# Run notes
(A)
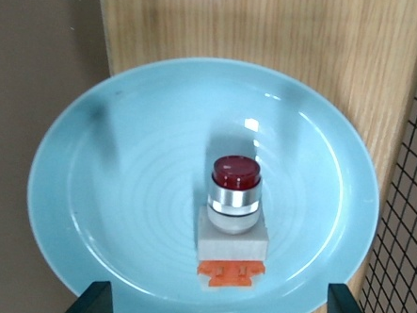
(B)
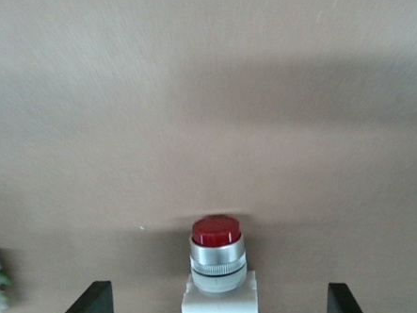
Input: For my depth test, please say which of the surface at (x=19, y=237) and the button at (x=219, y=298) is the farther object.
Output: the surface at (x=19, y=237)
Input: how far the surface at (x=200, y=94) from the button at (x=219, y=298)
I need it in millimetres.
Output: 99 millimeters
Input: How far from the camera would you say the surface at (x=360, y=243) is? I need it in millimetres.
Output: 191 millimeters
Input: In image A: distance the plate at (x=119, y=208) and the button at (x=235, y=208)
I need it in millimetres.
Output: 74 millimeters
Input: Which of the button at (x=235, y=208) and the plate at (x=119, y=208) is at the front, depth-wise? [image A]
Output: the button
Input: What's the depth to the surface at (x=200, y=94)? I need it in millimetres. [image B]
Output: 180 millimeters
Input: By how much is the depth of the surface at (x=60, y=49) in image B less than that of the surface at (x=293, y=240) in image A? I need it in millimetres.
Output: 42 millimeters
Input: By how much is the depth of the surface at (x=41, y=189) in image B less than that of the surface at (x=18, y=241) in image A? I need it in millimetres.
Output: 237 millimeters
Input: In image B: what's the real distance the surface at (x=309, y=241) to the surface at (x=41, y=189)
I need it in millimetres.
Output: 143 millimeters
